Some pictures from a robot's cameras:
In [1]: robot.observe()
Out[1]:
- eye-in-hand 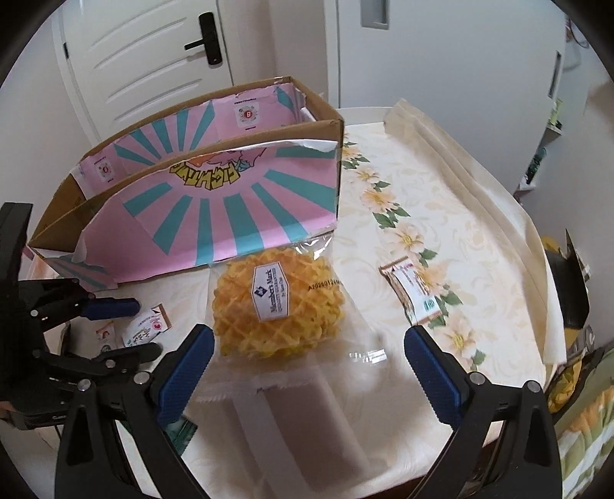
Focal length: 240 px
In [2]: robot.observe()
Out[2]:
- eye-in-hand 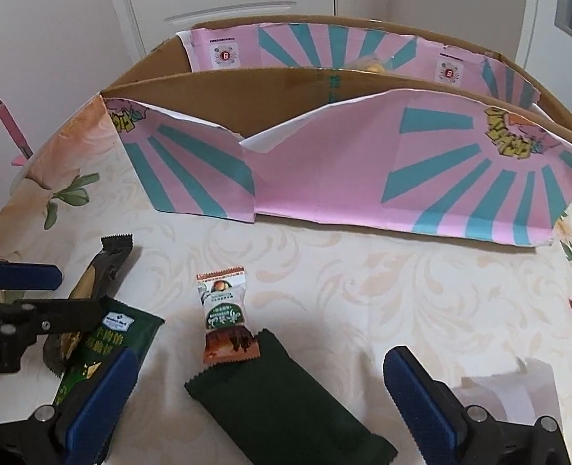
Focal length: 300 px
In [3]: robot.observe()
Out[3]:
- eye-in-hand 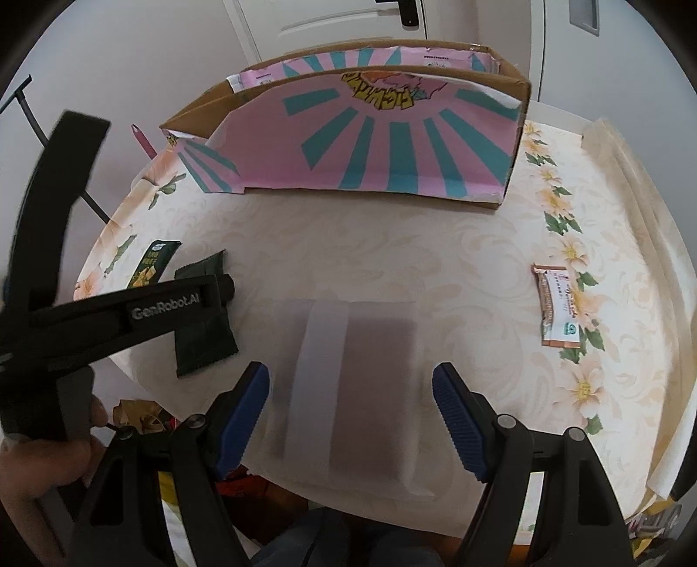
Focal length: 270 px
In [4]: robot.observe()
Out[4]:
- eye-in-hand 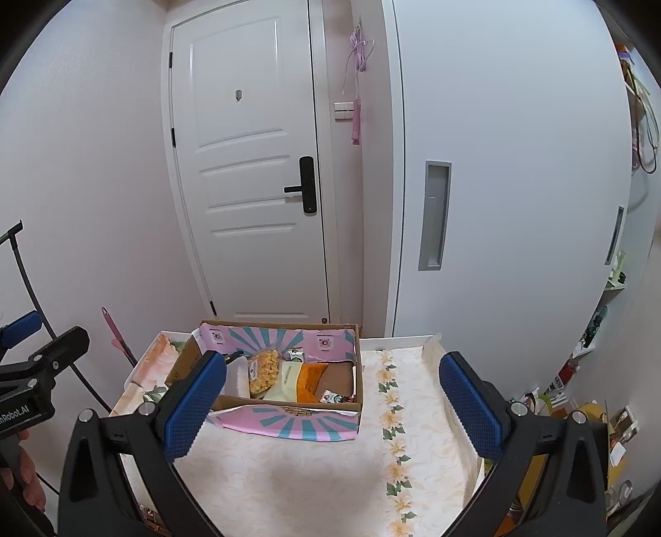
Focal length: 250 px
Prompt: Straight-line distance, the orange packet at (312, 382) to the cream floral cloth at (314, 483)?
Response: Best guess: 177 millimeters.

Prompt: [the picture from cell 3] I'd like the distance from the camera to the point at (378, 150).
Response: The depth is 162 millimeters.

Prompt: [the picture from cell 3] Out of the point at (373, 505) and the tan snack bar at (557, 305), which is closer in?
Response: Looks like the point at (373, 505).

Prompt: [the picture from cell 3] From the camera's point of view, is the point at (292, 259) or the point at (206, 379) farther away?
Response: the point at (292, 259)

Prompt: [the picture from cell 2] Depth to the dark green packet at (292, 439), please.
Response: I'd say 109 millimeters.

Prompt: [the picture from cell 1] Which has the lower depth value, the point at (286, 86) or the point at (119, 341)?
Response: Closer: the point at (119, 341)

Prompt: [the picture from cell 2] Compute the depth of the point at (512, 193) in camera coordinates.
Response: It's roughly 147 millimeters from the lens.

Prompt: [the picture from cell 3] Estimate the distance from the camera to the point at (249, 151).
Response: Approximately 185 millimeters.

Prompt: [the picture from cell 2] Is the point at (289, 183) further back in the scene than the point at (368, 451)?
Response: Yep.

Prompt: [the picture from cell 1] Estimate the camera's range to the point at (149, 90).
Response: 657 millimeters.

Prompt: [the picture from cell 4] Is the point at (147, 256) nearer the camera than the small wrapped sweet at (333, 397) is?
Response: Nope.

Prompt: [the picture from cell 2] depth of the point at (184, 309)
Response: Roughly 159 millimeters from the viewpoint.

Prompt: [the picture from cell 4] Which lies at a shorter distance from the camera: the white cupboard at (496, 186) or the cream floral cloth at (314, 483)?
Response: That's the cream floral cloth.

